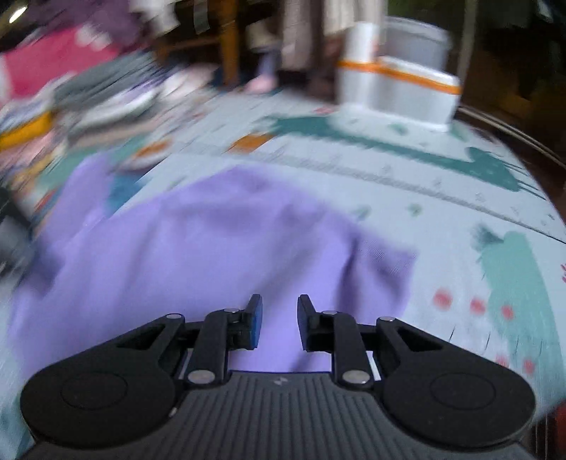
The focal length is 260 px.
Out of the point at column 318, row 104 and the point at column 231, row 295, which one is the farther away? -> point at column 318, row 104
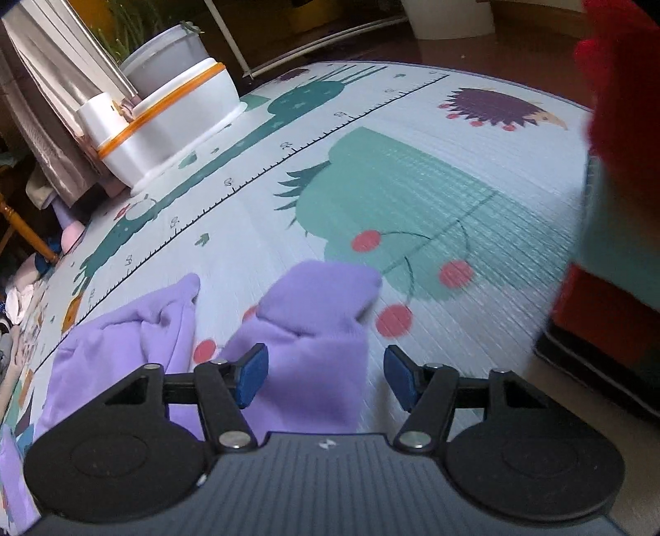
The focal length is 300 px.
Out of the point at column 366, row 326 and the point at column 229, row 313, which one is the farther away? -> point at column 229, row 313
